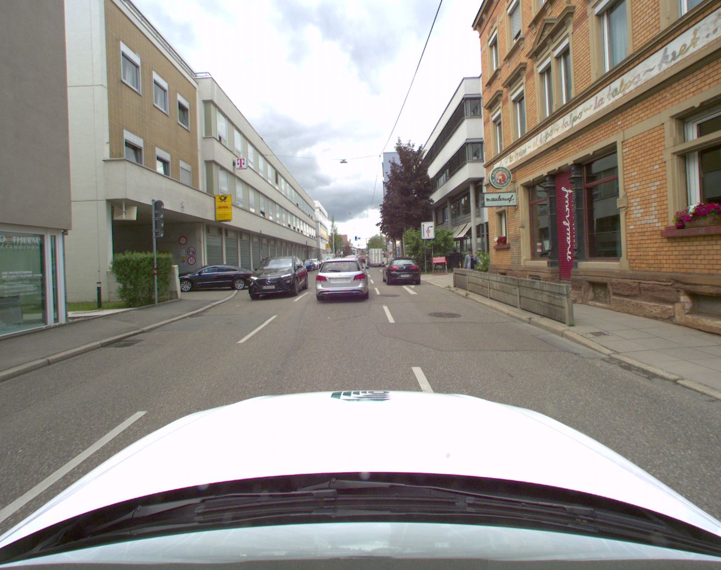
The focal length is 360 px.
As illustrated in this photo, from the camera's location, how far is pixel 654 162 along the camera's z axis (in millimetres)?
6801

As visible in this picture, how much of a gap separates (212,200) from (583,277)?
20795 mm

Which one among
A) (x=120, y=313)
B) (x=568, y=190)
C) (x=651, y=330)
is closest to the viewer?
(x=651, y=330)

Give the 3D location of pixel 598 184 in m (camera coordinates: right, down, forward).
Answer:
(6.31, -2.66, 9.41)

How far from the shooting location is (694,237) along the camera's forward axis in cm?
614

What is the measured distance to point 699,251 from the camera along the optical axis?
6077 millimetres

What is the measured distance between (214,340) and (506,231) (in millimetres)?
11446

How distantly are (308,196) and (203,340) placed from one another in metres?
61.8

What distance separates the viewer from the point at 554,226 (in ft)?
35.0

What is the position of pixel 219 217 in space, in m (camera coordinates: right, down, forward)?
(-9.20, -4.37, 22.63)

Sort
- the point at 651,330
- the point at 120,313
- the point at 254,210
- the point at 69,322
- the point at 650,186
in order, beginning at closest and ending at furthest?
the point at 651,330, the point at 650,186, the point at 69,322, the point at 120,313, the point at 254,210

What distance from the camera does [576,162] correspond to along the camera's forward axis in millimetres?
9299

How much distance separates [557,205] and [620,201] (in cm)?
292

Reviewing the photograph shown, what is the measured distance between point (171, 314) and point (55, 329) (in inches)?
115

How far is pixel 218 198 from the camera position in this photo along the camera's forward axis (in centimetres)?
2256

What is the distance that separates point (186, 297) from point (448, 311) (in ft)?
38.0

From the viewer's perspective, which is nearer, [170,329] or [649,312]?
[649,312]

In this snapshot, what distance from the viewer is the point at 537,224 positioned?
15081 mm

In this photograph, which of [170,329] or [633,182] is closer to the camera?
[633,182]

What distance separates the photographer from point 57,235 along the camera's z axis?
931cm

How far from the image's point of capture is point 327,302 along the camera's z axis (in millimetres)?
11782

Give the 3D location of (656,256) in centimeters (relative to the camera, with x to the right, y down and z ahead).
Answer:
(572, -57, 697)

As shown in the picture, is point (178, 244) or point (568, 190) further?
point (178, 244)
